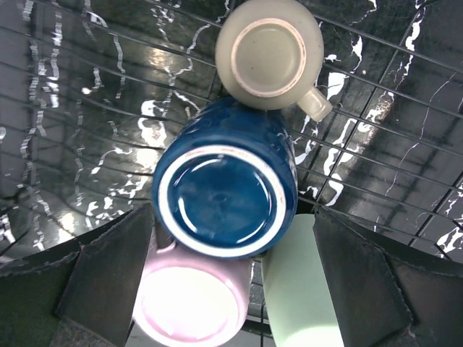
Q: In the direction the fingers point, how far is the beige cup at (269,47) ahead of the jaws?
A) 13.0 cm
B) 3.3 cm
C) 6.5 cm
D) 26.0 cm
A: C) 6.5 cm
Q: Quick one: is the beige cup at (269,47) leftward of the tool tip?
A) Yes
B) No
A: B) No
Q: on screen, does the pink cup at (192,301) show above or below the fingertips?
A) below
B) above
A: A) below
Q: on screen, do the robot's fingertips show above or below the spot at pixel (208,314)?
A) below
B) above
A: B) above
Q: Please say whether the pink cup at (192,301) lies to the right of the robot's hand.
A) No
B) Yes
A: A) No
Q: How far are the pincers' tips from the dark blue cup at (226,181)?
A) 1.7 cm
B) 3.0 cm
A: A) 1.7 cm
